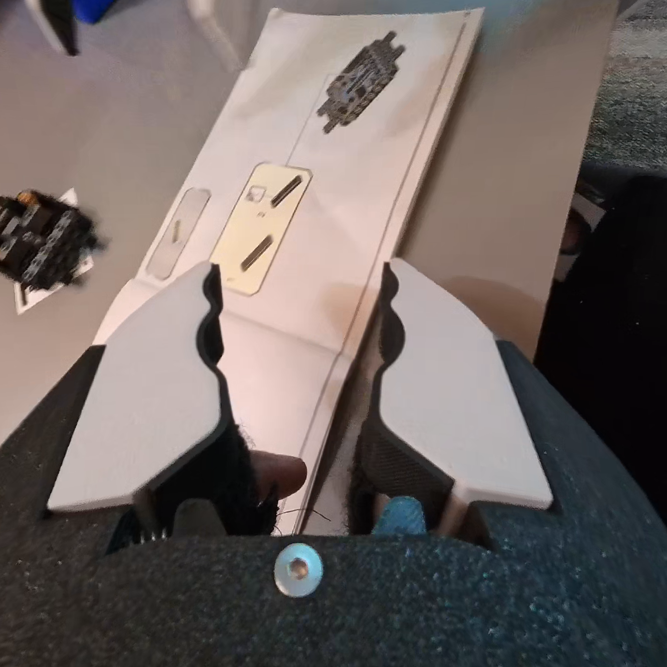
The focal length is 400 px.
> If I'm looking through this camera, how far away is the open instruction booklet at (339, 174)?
19.5 centimetres.
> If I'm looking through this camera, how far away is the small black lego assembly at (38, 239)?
22.1 centimetres.
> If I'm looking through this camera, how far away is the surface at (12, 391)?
20.6 centimetres.
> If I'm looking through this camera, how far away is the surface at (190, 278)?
11.2 centimetres.
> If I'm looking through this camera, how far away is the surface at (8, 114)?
27.4 centimetres.
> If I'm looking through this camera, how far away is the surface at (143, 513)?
6.4 centimetres.
